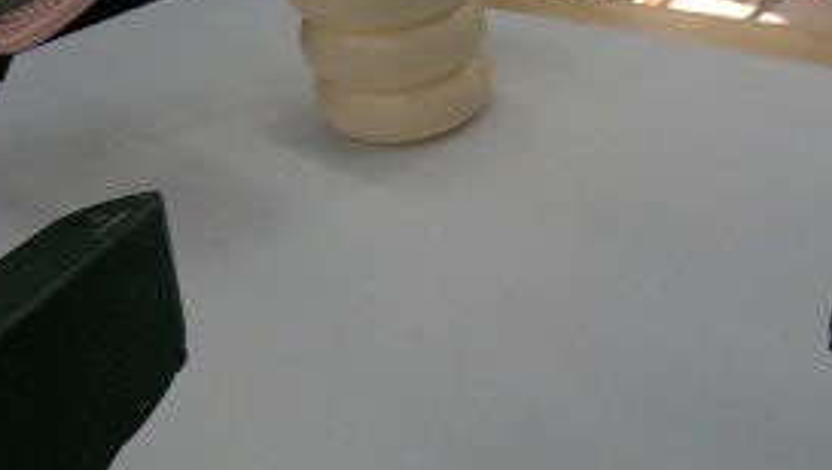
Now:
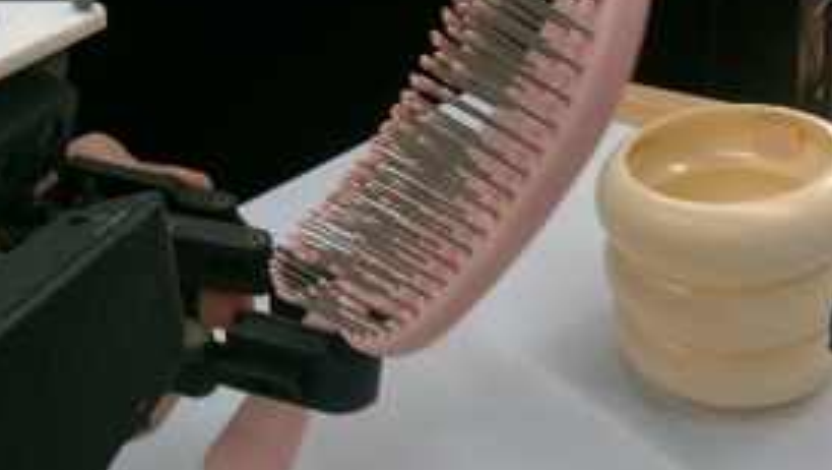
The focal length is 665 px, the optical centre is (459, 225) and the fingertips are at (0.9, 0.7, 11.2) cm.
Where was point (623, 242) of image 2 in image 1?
[306, 10]
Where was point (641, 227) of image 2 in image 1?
out of view
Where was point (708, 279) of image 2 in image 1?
[362, 22]
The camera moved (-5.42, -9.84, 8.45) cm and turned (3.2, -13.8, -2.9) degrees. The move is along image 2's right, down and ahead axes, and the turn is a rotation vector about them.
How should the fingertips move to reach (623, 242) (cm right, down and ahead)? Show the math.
In image 1: (306, 10)
Lens distortion: small
Corrected for the turn = (306, 10) rotated by (-3.2, 13.8, 2.9) degrees = (480, 52)
Parallax in y = 52 - 242 = -190 px
Pixels from centre = 52 - 225 = -173 px
Depth = (focal length * move down - pixels from centre * move ahead) / parallax = (665 * (-9.84) - (-173) * 8.45) / (-190) = (-6543.6 - (-1461.85)) / (-190) = -5081.75 / (-190) = 26.7 cm
Right of the camera = (x - centre x) * depth / focal length = (623 - 459) * 26.7 / 665 = 6.6 cm
Down from the camera = (y - centre y) * depth / focal length = (242 - 225) * 26.7 / 665 = 0.7 cm
From the fingertips = (right, down, depth) - fingertips = (6.6, 0.7, 26.7) - (0.9, 0.7, 11.2) = (5.7, 0.0, 15.5) cm
Between the fingers? no
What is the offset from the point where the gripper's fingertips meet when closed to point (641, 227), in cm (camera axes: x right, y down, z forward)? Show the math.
In image 1: out of view, so can't triangulate
Depth by eye: about 24.7 cm
Right of the camera = (x - centre x) * depth / focal length = (641 - 459) * 24.7 / 665 = 6.8 cm
Down from the camera = (y - centre y) * depth / focal length = (227 - 225) * 24.7 / 665 = 0.1 cm
From the fingertips = (right, down, depth) - fingertips = (6.8, 0.1, 24.7) - (0.9, 0.7, 11.2) = (5.9, -0.6, 13.5) cm
Between the fingers? no
